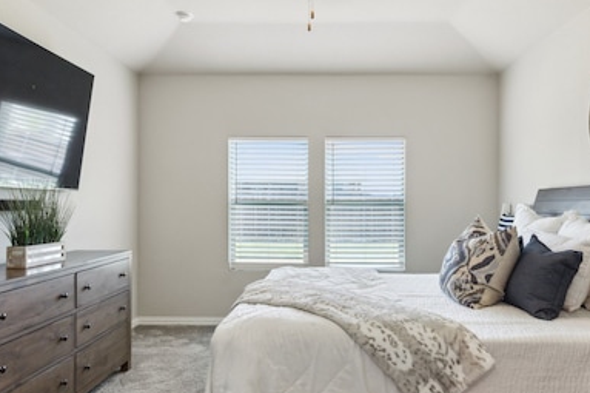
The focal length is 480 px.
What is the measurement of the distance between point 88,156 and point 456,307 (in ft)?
10.2

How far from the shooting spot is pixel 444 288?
2637mm

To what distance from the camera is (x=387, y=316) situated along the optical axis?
1968 mm

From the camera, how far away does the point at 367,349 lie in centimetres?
179

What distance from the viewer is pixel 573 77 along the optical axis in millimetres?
3315

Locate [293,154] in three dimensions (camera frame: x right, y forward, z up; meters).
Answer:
(-0.01, 4.91, 0.43)

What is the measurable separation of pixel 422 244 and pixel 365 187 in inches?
32.3

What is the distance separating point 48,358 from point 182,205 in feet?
8.20

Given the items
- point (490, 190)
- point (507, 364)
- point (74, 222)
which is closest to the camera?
point (507, 364)

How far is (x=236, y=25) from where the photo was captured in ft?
14.0

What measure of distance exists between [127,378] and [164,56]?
292cm

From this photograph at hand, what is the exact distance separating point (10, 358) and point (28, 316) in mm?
213

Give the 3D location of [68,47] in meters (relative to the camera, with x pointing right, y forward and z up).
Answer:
(-1.67, 3.64, 1.11)

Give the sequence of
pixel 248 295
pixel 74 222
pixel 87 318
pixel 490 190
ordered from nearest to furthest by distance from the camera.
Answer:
pixel 248 295 → pixel 87 318 → pixel 74 222 → pixel 490 190

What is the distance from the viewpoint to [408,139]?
15.8 ft

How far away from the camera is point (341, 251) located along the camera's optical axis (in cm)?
488

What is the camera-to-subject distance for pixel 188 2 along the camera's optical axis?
385cm

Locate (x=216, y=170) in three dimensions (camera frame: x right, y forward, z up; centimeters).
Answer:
(-79, 493, 27)

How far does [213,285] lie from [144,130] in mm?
1744

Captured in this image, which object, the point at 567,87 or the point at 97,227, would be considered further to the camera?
the point at 97,227

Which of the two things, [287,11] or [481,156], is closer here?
[287,11]

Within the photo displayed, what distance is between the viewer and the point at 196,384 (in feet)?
10.8

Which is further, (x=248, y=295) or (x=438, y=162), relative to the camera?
(x=438, y=162)
